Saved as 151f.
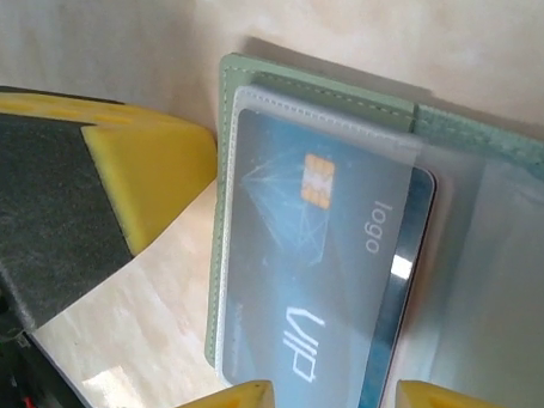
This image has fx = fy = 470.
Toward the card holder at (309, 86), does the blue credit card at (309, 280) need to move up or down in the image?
up
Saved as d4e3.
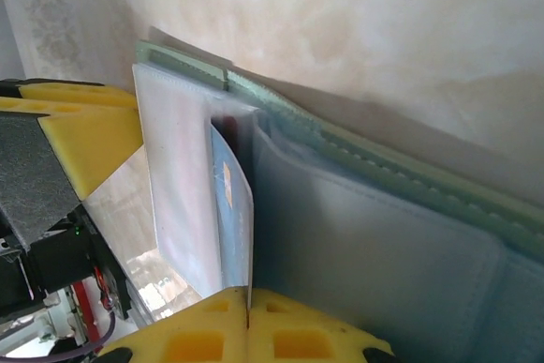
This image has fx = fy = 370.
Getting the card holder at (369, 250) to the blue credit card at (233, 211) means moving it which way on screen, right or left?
left
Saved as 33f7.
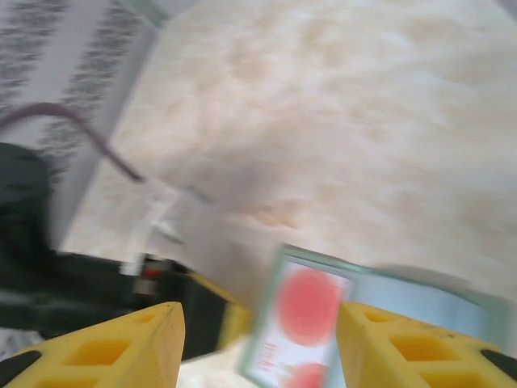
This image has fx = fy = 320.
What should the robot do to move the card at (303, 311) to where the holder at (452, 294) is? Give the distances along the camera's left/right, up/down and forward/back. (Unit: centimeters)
8.0 right, 2.6 up, 4.8 back
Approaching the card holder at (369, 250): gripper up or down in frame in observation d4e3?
up
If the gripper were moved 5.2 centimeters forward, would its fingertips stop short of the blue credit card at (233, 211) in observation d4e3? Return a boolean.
False
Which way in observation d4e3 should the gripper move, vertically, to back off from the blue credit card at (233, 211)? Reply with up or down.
down
